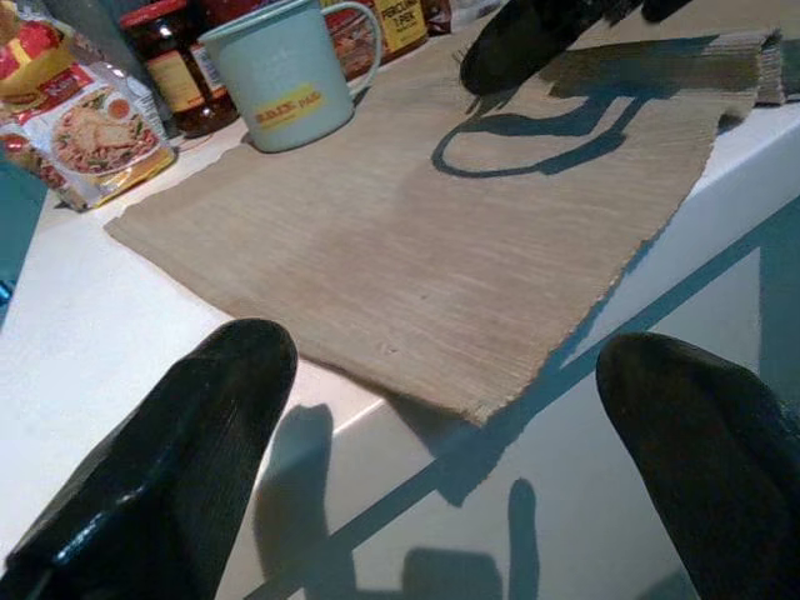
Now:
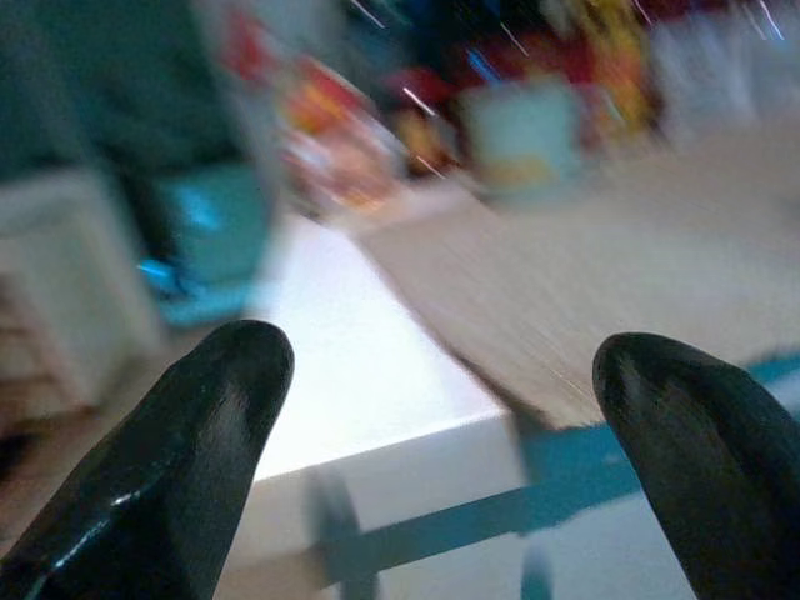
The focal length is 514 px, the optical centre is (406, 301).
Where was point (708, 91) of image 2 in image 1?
out of view
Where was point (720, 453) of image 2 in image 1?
on the gripper
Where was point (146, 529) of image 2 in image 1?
on the gripper
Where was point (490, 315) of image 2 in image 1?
hidden
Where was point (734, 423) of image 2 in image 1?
on the gripper
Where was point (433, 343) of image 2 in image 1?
hidden
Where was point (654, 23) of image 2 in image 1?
out of view
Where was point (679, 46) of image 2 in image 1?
out of view
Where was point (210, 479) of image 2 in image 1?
on the gripper
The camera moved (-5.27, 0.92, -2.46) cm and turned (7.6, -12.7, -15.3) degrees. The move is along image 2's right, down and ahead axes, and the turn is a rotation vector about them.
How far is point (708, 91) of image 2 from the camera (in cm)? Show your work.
Same point in image 1: out of view, so can't triangulate
Depth: about 48.3 cm
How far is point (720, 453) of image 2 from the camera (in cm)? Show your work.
Same point in image 1: it moves with the camera, so can't triangulate
Depth: about 6.7 cm
